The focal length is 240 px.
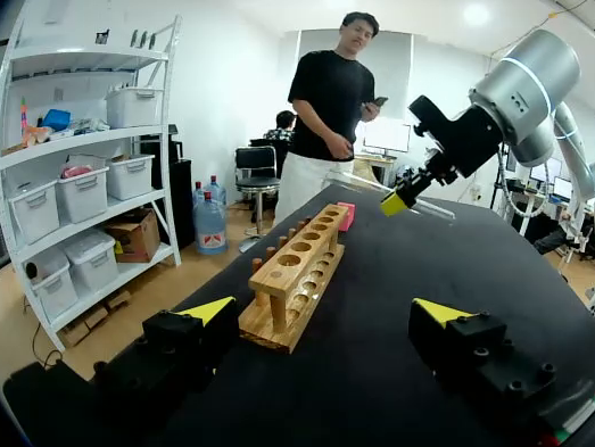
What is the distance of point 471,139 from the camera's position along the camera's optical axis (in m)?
0.21

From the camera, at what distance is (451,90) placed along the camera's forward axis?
6.558 ft

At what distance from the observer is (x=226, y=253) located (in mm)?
1882

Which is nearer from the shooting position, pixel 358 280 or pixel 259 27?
pixel 358 280

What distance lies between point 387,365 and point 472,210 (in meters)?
0.79

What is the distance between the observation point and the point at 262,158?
1.87 metres

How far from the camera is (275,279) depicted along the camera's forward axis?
20.0 centimetres

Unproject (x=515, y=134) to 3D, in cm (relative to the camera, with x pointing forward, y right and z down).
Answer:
(17.5, 24.9, -10.2)

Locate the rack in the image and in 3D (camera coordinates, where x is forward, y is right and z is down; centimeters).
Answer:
(295, 283), at (20.4, -0.3, 5.2)

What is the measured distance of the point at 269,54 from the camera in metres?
2.63

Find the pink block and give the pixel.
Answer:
(349, 216)

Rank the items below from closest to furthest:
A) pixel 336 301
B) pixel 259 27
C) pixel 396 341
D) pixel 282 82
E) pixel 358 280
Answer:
pixel 396 341 < pixel 336 301 < pixel 358 280 < pixel 259 27 < pixel 282 82

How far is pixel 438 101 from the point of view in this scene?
6.925ft

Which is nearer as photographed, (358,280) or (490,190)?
(358,280)

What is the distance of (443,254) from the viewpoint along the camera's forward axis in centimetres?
41.9

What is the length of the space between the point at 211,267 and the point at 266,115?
2.29 m

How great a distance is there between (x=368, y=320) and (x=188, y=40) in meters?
2.48

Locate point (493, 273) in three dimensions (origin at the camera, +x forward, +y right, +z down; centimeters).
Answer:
(33.8, 36.9, 10.2)

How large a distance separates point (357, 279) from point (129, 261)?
1.54 meters
